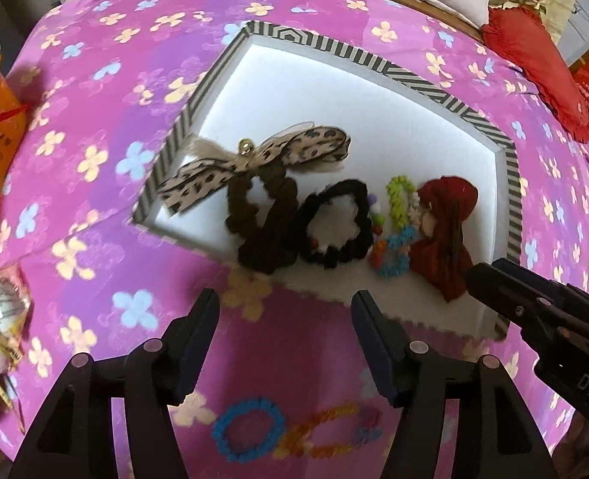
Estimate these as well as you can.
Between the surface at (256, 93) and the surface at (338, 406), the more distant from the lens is the surface at (256, 93).
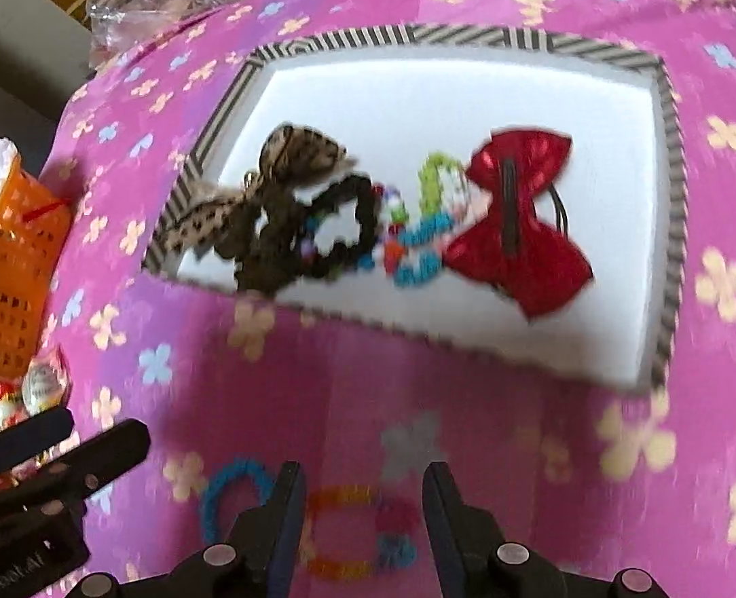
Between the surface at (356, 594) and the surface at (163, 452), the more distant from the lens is the surface at (163, 452).
